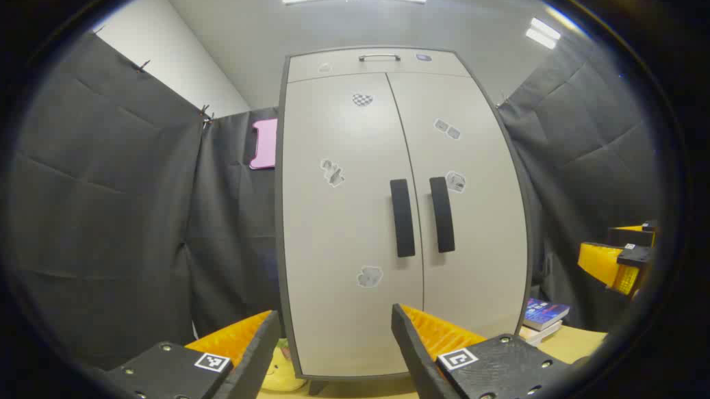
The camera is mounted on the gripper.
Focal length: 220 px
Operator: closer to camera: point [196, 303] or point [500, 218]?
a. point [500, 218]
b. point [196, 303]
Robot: a. point [500, 218]
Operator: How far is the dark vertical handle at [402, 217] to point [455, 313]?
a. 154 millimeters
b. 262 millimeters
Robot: b. 262 millimeters
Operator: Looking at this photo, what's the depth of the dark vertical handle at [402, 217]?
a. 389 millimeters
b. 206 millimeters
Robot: a. 389 millimeters
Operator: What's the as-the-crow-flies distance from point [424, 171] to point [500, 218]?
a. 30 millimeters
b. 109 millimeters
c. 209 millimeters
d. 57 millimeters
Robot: c. 209 millimeters
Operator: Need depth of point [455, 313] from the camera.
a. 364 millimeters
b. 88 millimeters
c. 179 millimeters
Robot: a. 364 millimeters
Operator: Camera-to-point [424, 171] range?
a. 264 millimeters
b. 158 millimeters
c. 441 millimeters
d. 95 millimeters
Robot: c. 441 millimeters
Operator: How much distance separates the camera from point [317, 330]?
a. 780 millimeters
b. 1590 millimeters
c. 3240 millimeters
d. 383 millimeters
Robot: d. 383 millimeters
